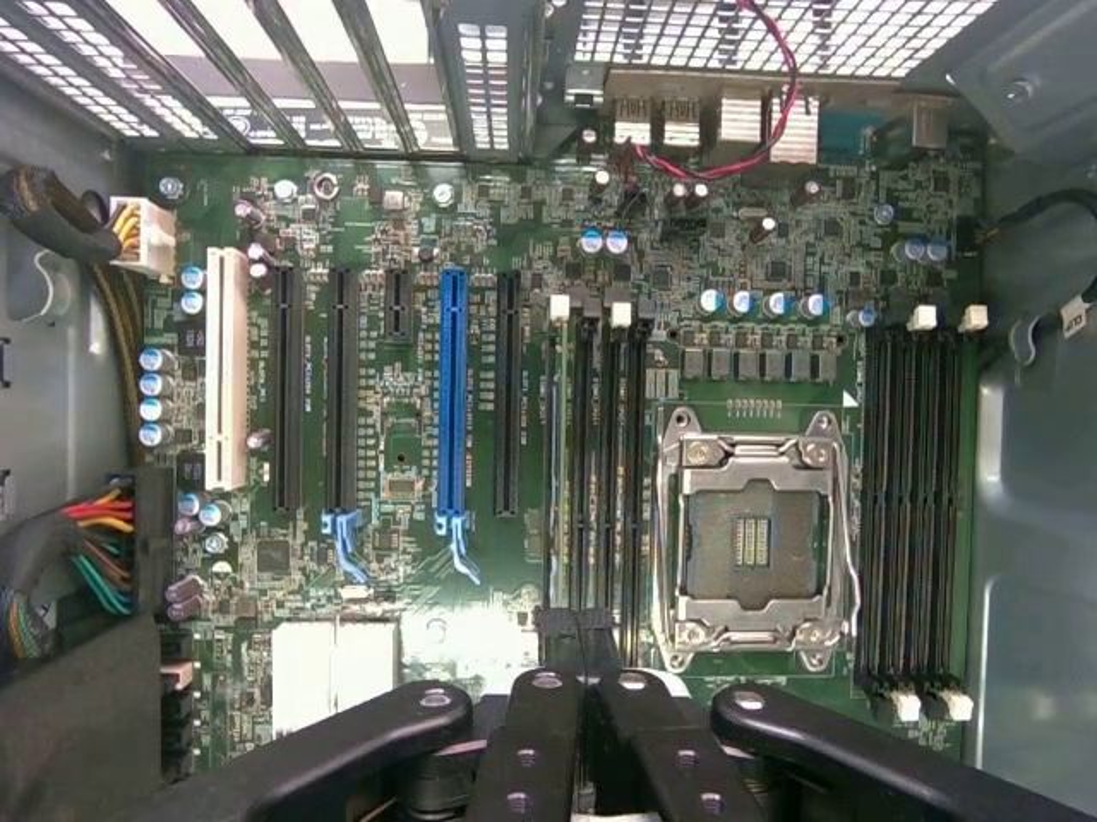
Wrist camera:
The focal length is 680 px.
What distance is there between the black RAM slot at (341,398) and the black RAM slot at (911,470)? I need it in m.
0.222 metres.
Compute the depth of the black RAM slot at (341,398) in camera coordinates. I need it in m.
0.253 metres.
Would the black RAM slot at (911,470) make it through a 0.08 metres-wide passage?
Yep.
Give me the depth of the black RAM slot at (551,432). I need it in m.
0.258 metres.
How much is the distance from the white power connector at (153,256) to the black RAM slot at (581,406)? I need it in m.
0.161 metres.
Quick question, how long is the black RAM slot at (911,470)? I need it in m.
0.138 metres.
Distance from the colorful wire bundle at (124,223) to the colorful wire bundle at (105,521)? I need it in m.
0.098 metres.
